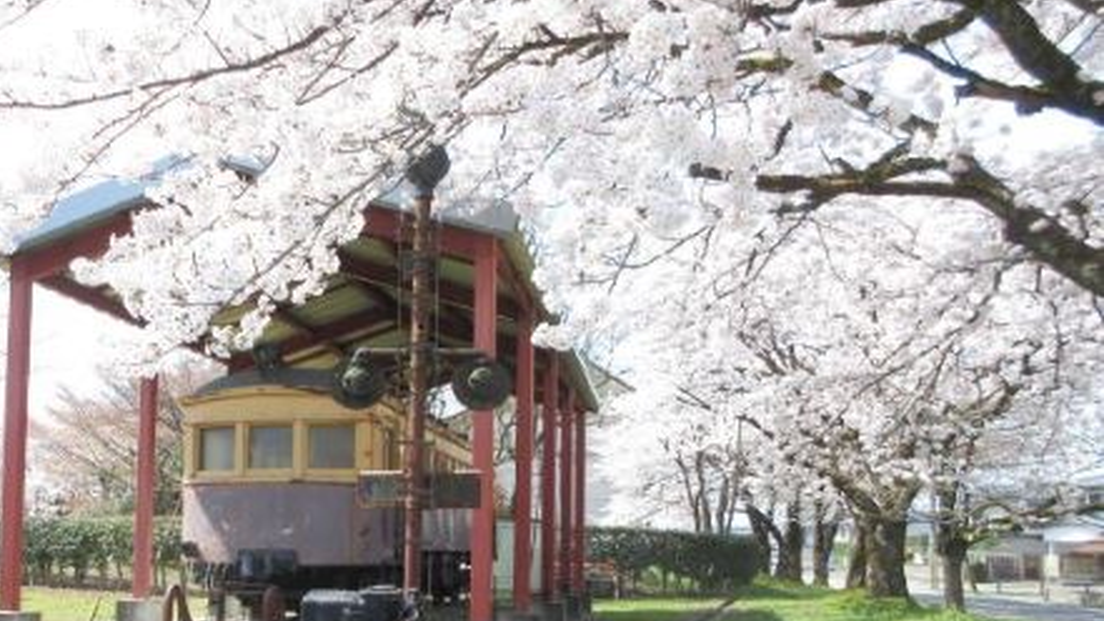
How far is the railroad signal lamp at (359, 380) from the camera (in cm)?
735.5
